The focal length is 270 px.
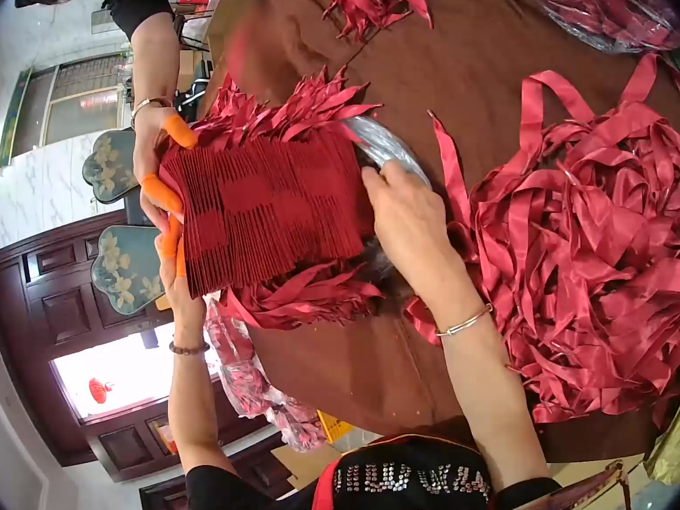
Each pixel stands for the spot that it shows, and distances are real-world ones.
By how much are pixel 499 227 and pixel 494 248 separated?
0.03 m

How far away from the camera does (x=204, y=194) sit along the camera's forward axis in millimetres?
229

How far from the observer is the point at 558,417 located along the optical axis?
19.1 centimetres

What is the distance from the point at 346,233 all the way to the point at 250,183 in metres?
0.12

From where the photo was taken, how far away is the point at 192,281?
21.6 cm

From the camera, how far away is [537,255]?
18.1 centimetres

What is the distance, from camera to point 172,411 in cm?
26.9

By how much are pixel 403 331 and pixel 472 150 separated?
260 millimetres

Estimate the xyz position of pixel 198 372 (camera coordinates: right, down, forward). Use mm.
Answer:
(-183, 152, 293)

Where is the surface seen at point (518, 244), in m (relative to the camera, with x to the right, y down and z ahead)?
(0.144, -0.008, 0.184)

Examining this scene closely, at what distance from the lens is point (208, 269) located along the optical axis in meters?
0.22

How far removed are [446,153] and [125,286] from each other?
1.48 metres

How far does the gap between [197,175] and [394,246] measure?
19.8 cm

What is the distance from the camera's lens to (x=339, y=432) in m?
0.90

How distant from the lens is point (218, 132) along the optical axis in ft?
0.94

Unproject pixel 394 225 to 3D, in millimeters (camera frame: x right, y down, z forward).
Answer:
(48, -26, 232)

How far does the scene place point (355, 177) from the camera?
0.32 metres
